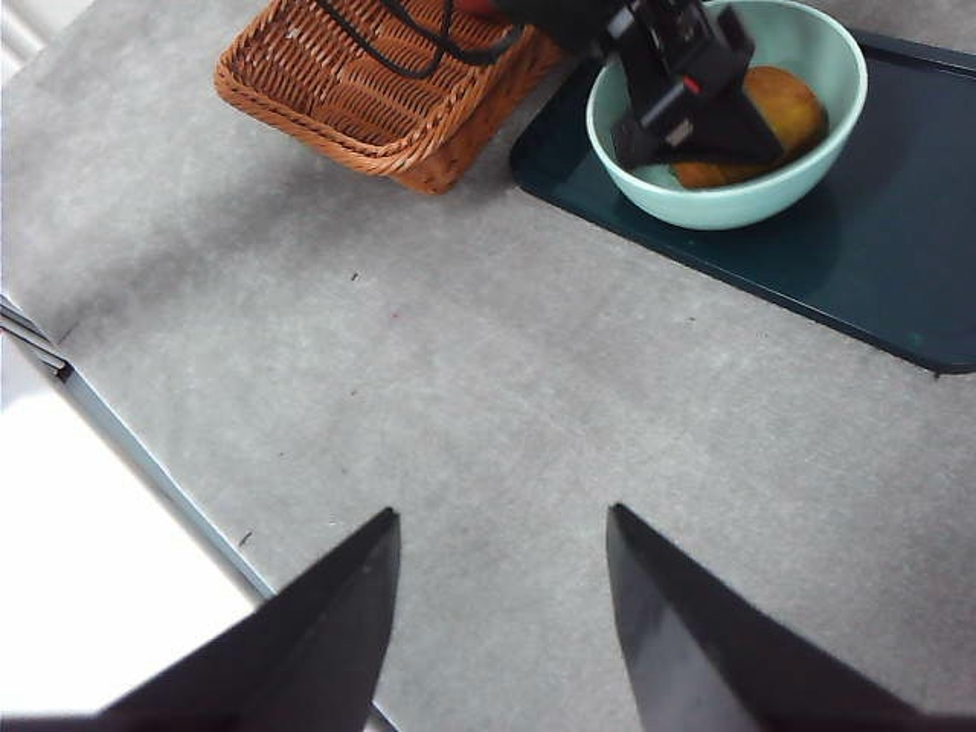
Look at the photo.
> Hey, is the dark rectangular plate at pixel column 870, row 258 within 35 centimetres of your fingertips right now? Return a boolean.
true
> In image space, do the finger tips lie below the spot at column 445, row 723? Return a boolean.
false
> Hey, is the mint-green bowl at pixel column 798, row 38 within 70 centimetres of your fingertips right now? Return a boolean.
true
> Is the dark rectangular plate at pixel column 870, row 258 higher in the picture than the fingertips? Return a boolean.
true
